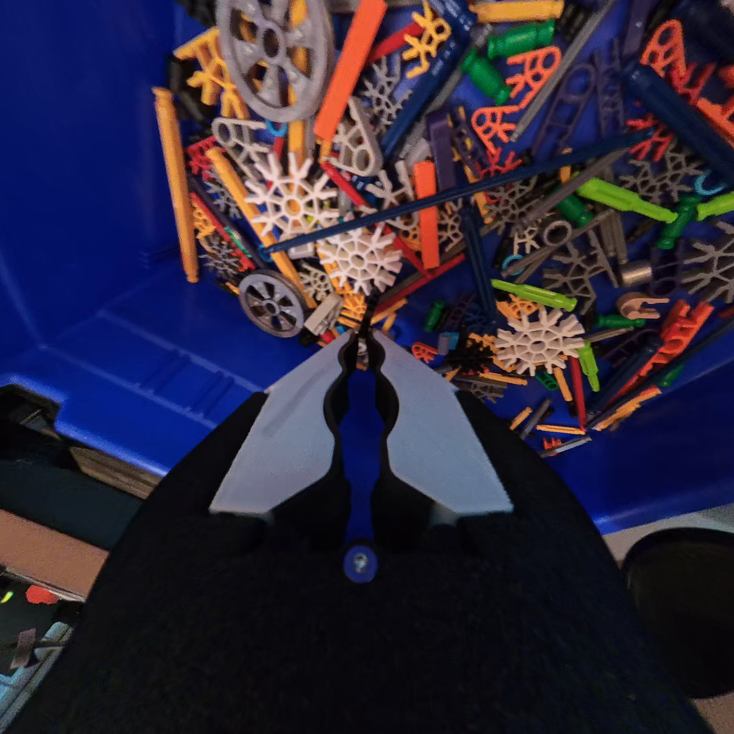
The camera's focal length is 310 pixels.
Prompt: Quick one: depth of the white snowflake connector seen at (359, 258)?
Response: 14.0 centimeters

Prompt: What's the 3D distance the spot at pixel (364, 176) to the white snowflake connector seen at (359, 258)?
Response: 3.3 centimeters

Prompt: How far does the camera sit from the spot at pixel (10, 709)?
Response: 294.0 centimeters

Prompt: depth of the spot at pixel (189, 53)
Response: 10.9 centimeters

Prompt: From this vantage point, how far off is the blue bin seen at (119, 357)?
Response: 13.9 centimeters

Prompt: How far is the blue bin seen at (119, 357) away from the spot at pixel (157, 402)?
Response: 2.8 centimeters

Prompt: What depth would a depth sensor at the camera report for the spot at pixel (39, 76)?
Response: 8.5 centimeters

